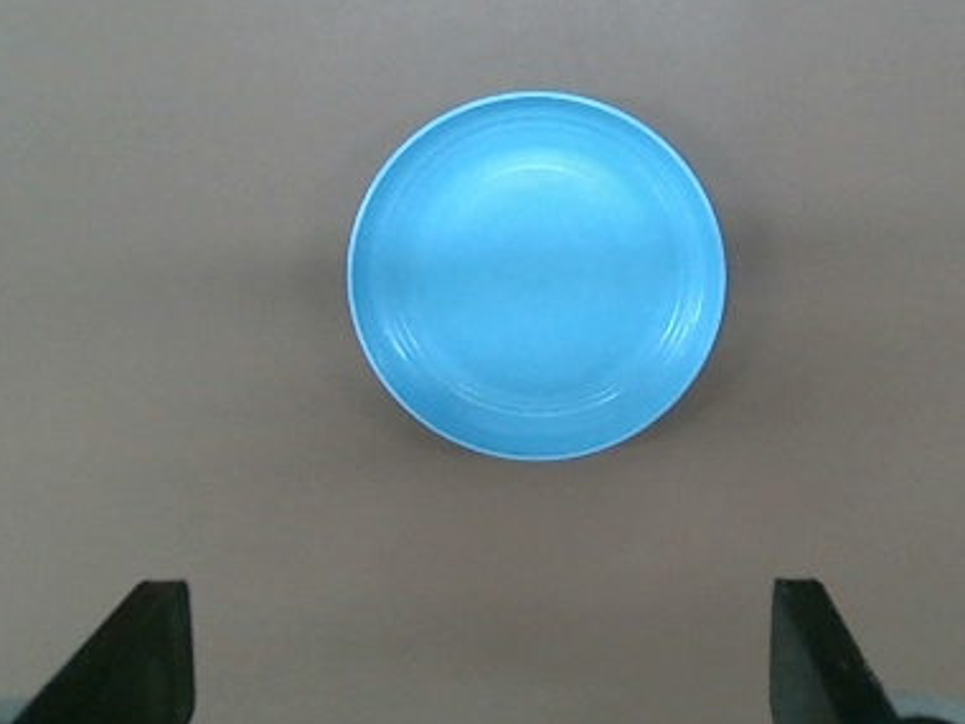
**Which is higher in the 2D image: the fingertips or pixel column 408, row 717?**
the fingertips

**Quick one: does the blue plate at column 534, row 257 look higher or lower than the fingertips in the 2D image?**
higher

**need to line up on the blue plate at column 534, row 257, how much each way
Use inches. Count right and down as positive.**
[+0.1, -0.6]

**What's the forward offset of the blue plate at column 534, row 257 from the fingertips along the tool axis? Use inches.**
14.7

